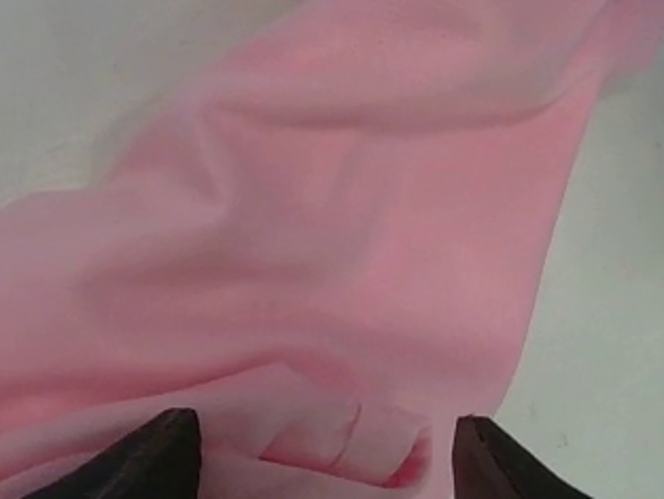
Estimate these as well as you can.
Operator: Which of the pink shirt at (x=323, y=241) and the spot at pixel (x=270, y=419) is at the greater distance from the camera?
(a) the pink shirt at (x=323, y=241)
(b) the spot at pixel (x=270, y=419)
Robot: a
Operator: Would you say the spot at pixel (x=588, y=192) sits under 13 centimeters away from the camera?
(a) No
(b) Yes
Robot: a
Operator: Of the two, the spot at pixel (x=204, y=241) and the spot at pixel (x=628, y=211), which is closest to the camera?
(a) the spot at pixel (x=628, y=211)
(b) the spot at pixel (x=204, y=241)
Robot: b
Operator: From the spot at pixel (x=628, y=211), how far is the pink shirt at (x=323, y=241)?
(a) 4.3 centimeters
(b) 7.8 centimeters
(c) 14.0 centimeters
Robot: c
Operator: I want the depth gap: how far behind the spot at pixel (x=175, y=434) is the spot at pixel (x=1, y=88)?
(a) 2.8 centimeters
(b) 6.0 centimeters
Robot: b
